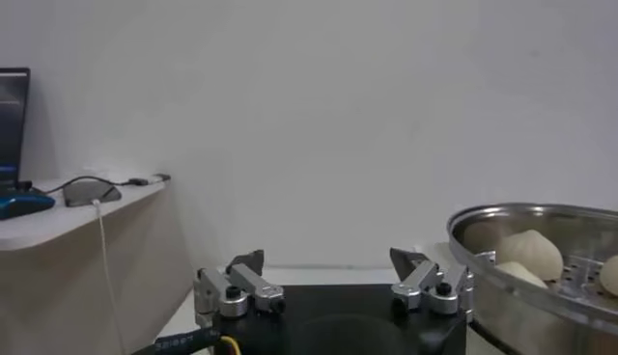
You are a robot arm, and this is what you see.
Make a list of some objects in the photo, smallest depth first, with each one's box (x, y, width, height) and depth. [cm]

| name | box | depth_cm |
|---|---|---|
| metal steamer pot | [448, 204, 170, 151] | 22.8 |
| white steamed bun | [495, 261, 53, 27] | 32.0 |
| white steamed bun | [495, 230, 68, 51] | 39.4 |
| computer mouse | [0, 192, 55, 28] | 46.5 |
| gray electronic device | [63, 181, 59, 26] | 54.2 |
| black computer monitor | [0, 68, 30, 120] | 68.7 |

